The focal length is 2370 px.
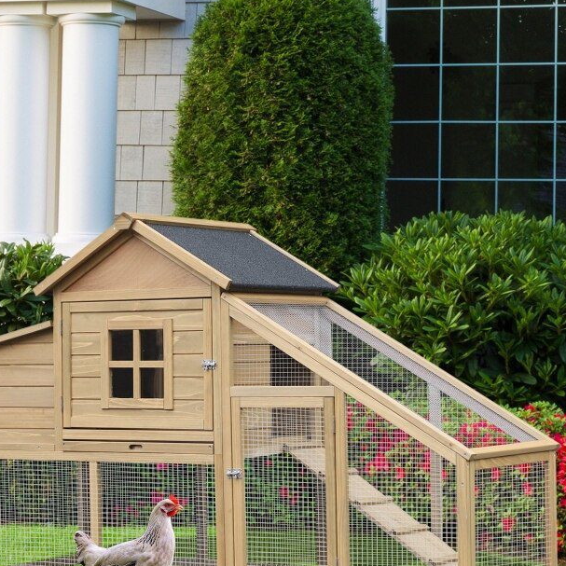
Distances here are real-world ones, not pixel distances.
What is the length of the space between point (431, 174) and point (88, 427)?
9.06 meters

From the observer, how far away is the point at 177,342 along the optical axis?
36.7 feet

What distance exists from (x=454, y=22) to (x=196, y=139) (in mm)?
3585

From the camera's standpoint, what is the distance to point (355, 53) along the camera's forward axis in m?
17.5

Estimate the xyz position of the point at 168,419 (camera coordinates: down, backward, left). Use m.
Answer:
(0.65, -11.22, 0.54)

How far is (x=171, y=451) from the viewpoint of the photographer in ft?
36.7

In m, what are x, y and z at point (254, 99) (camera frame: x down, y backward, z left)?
(-1.34, -17.24, 0.21)

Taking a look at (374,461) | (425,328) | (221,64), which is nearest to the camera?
(374,461)

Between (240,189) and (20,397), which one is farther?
(240,189)

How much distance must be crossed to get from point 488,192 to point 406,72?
4.37 ft

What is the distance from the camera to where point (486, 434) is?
11.2 metres

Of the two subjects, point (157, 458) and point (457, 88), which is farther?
point (457, 88)

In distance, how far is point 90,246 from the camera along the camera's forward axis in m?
11.4

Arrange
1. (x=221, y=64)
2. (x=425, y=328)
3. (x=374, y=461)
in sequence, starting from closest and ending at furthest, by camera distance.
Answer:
(x=374, y=461)
(x=425, y=328)
(x=221, y=64)

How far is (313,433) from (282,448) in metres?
0.20

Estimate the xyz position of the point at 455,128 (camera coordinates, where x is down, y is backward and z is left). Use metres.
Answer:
(-1.32, -20.21, -1.47)

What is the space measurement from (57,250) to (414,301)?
4314 mm

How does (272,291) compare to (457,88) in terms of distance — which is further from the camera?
(457,88)

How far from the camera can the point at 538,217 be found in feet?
64.4

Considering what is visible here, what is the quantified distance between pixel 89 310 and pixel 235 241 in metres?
1.13

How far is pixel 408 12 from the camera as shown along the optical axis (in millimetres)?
20338

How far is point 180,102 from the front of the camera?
1820cm

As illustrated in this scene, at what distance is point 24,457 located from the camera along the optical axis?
39.0ft
